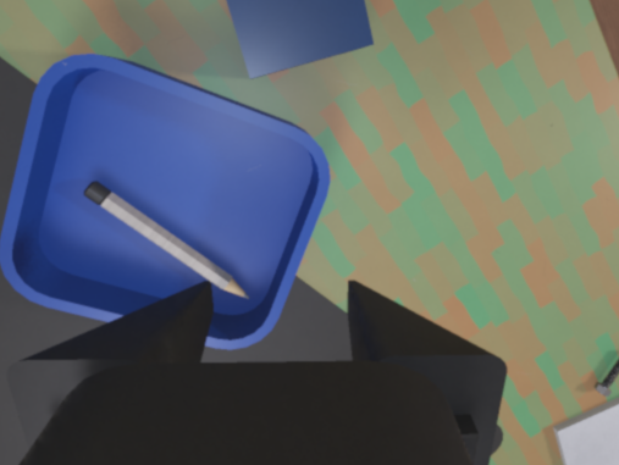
Tell me which of the bolt @ <612, 375> and the pencil @ <161, 237> sits nearer to the lens.
(A) the pencil
(B) the bolt

A

Which would the camera see as farther away: the tray @ <169, 178> or the block @ <299, 16>?
(A) the tray
(B) the block

A

In three-dimensional space, how far apart are the tray @ <169, 178> and the spot at <106, 308>?
(A) 2.4 inches
(B) 1.6 inches

A

I need to know which is nearer the camera, the spot at <580, 256> or the spot at <106, 308>.
(A) the spot at <106, 308>
(B) the spot at <580, 256>

A

So how far away from us is the spot at <519, 297> in this picture?
(A) 9.6 inches
(B) 13.7 inches

A

